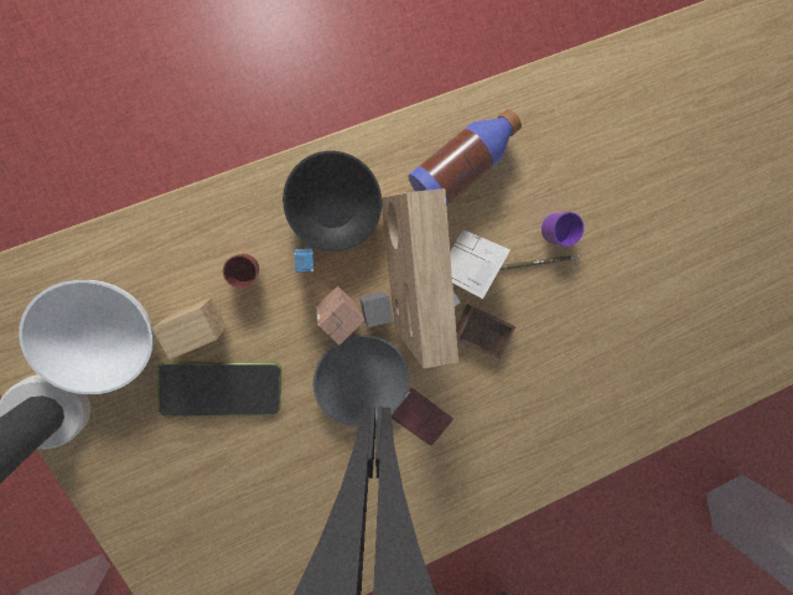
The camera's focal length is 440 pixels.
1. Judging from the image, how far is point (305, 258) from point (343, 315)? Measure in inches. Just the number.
3
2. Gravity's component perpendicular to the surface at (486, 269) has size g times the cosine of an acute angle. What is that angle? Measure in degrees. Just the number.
52
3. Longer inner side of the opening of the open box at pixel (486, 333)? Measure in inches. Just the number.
3
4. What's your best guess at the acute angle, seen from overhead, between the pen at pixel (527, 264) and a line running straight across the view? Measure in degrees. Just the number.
6
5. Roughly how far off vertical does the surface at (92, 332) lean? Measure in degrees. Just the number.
90
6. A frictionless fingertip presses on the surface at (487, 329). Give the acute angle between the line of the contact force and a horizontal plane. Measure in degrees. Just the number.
90
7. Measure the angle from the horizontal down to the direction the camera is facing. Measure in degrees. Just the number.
74
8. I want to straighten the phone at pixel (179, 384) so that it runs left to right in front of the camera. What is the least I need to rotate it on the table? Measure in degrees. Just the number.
4
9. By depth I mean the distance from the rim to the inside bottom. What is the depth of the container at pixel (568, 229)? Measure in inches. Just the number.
1
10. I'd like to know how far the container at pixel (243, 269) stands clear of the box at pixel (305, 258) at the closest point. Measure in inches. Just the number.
2
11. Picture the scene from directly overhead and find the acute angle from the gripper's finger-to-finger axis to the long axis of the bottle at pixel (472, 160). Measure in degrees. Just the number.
38
